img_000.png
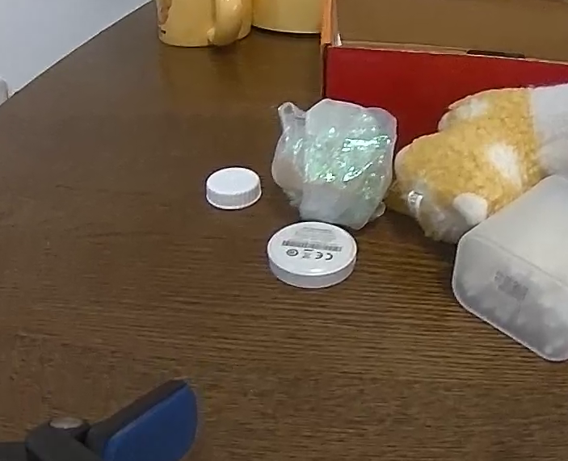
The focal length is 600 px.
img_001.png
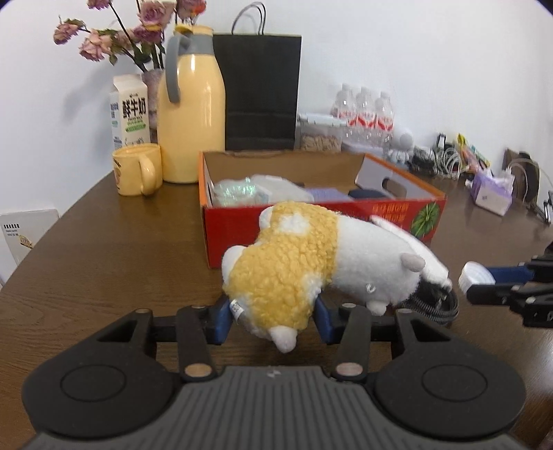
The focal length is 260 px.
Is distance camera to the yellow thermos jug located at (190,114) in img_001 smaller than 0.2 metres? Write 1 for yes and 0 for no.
0
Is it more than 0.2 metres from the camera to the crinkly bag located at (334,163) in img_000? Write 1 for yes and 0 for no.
1
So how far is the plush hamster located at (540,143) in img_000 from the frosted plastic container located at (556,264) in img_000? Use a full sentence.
distance from the plush hamster located at (540,143) in img_000 to the frosted plastic container located at (556,264) in img_000 is roughly 0.080 metres
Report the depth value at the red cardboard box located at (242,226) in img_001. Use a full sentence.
The depth of the red cardboard box located at (242,226) in img_001 is 0.239 metres.
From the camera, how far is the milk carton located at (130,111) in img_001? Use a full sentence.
The camera is separated from the milk carton located at (130,111) in img_001 by 0.447 metres.
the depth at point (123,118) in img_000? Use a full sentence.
The camera is separated from point (123,118) in img_000 by 0.426 metres.
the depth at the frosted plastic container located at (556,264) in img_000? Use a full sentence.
Judging by eye, the frosted plastic container located at (556,264) in img_000 is 0.213 metres from the camera.
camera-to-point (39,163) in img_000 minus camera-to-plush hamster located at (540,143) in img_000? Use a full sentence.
Seen from the camera, point (39,163) in img_000 lies further off than the plush hamster located at (540,143) in img_000 by about 0.108 metres.
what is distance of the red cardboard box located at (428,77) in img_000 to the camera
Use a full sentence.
The estimated depth of the red cardboard box located at (428,77) in img_000 from the camera is 0.323 metres.
